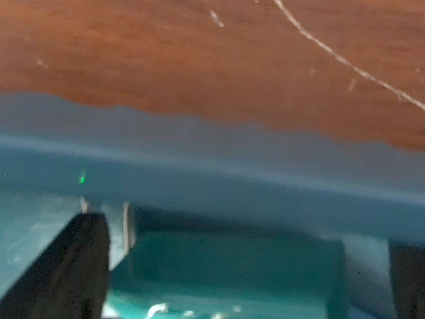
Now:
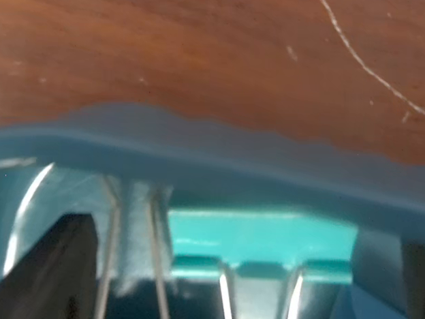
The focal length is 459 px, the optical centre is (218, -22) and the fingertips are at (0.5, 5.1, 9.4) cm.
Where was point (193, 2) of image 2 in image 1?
out of view
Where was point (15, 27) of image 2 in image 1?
out of view
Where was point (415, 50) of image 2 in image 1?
[358, 7]
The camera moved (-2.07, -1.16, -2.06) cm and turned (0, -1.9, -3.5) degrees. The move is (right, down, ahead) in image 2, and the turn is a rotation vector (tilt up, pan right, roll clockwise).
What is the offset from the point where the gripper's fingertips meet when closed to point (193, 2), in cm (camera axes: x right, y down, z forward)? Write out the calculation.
Same point in image 1: out of view, so can't triangulate
Depth by eye ≈ 14.5 cm
Right of the camera = (x - centre x) * depth / focal length = (193 - 218) * 14.5 / 459 = -0.8 cm
Down from the camera = (y - centre y) * depth / focal length = (2 - (-22)) * 14.5 / 459 = 0.8 cm
Offset = (right, down, depth) - fingertips = (-0.8, 0.8, 14.5) - (0.5, 5.1, 9.4) = (-1.3, -4.3, 5.1) cm
Between the fingers? no
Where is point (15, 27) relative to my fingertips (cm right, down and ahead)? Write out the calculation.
Same point in image 1: out of view, so can't triangulate
Depth by eye ≈ 14.3 cm
Right of the camera = (x - centre x) * depth / focal length = (15 - 218) * 14.3 / 459 = -6.3 cm
Down from the camera = (y - centre y) * depth / focal length = (27 - (-22)) * 14.3 / 459 = 1.5 cm
Offset = (right, down, depth) - fingertips = (-6.3, 1.5, 14.3) - (0.5, 5.1, 9.4) = (-6.8, -3.6, 4.9) cm
Between the fingers? no
